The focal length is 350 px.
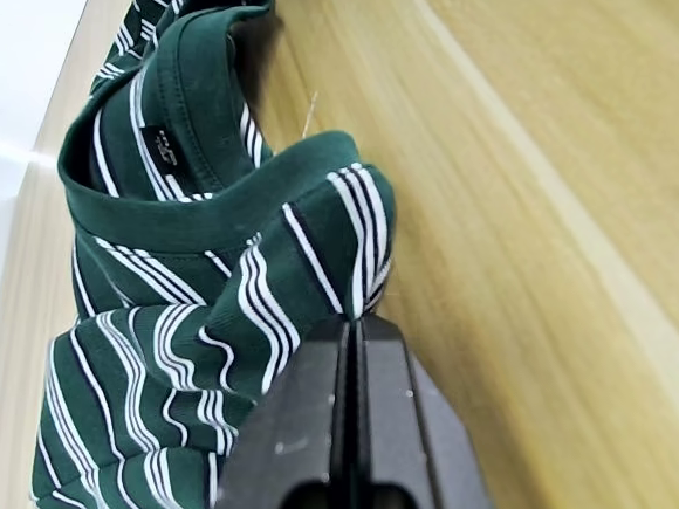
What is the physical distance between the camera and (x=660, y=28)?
79 mm

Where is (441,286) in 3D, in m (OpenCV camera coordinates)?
(0.028, 0.009, 0.097)

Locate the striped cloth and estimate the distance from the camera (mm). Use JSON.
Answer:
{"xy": [348, 263], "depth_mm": 97}

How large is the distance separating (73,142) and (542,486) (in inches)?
8.17

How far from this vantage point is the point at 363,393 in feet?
0.209

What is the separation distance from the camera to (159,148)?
0.487 feet

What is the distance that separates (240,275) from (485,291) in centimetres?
7.0

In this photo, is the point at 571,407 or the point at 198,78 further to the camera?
the point at 198,78

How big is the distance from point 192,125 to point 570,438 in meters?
0.154

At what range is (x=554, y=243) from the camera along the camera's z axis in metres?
0.082

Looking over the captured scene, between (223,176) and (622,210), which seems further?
(223,176)

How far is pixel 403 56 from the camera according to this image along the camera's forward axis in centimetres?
12.5

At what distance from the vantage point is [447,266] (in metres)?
0.097

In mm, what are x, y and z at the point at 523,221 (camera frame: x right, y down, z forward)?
(46, -8, 87)

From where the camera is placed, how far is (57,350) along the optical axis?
0.161m

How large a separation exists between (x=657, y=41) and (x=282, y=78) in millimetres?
134

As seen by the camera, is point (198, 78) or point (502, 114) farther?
point (198, 78)

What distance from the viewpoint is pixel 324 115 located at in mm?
146
